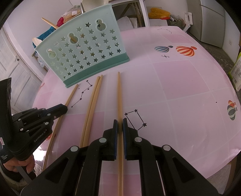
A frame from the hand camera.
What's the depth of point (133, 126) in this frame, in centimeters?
12.5 cm.
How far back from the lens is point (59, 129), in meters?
0.158 m.
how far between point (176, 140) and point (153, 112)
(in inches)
2.1 in.
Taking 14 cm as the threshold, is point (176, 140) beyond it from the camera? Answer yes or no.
No.
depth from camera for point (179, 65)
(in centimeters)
16.3 cm.
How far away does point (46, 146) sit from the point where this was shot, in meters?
0.140 m.
